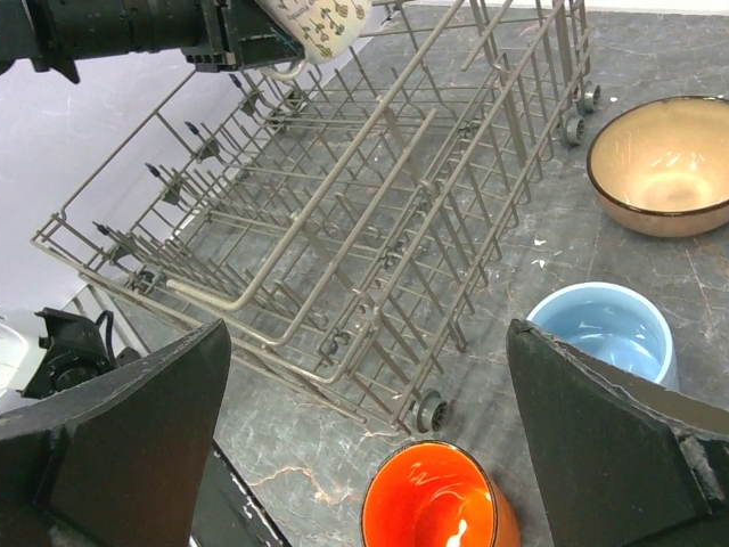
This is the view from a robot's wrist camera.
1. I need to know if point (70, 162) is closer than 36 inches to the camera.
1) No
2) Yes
2) Yes
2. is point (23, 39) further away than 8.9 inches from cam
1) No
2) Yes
2) Yes
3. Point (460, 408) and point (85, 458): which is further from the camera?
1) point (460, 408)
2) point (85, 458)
1) point (460, 408)
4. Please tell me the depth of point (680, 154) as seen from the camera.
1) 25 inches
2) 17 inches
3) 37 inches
2) 17 inches
